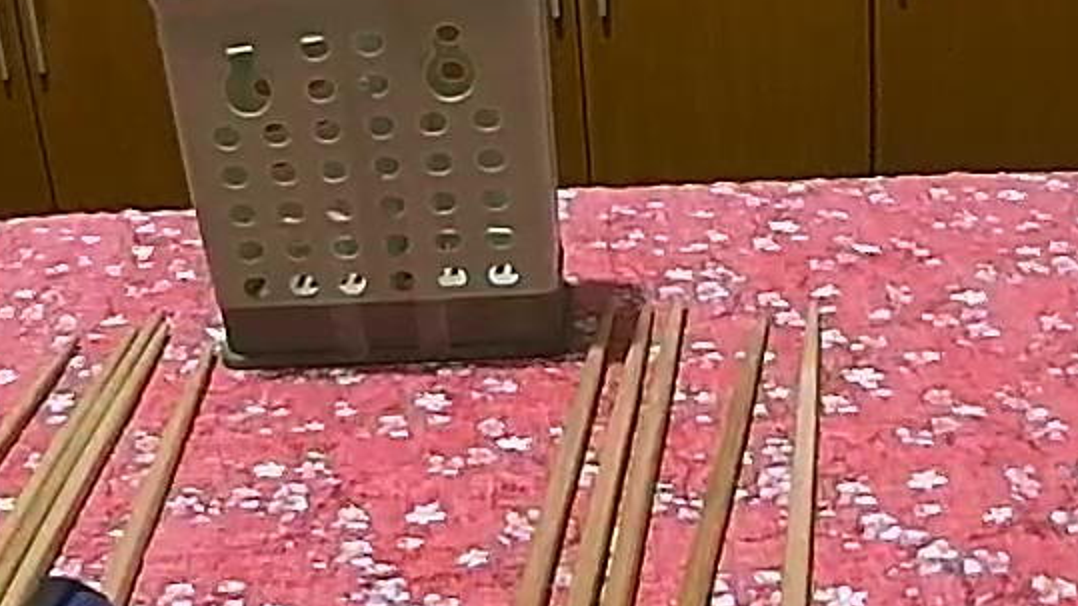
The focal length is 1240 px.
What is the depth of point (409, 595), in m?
0.315
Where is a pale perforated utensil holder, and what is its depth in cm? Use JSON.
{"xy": [371, 107], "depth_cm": 39.9}
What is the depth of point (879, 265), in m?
0.492
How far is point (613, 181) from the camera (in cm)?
163.5
